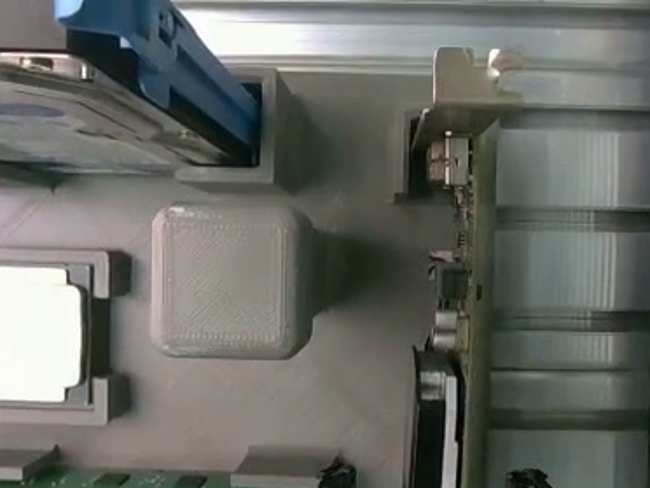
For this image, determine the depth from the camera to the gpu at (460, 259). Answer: Roughly 20.3 centimeters.
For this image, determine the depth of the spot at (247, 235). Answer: Roughly 12.9 centimeters.
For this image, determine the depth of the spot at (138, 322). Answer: Roughly 27.5 centimeters.
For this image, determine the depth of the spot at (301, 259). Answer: Roughly 13.1 centimeters.
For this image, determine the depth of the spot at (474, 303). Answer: Roughly 18.6 centimeters.
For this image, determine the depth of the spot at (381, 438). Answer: Roughly 26.5 centimeters.
